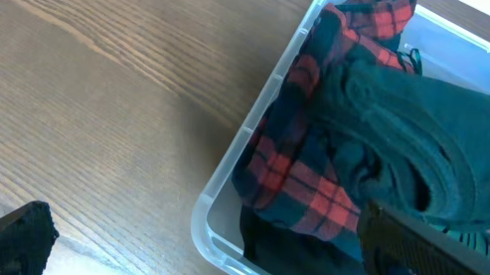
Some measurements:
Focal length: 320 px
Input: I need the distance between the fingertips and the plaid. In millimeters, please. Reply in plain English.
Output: Distance is 161mm.
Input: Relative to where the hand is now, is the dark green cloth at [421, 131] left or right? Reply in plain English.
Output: From what I can see, right.
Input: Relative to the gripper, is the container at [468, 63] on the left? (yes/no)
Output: No.
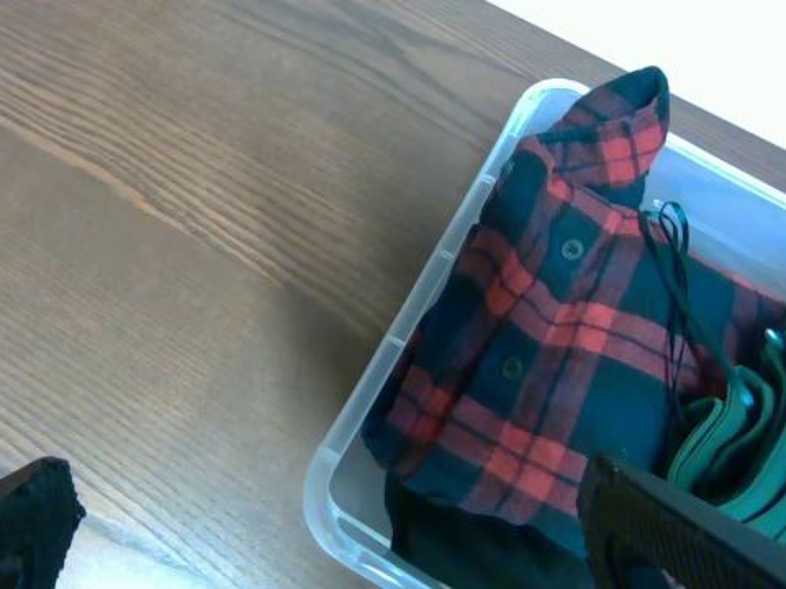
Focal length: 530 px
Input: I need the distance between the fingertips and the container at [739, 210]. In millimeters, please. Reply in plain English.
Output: Distance is 318mm.
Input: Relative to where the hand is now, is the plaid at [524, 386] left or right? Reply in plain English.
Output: From what I can see, right.
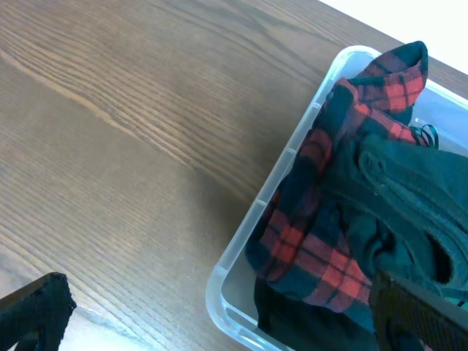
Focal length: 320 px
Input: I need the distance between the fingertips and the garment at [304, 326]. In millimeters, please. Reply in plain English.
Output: Distance is 190mm.
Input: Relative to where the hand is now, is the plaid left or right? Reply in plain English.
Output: From what I can see, right.
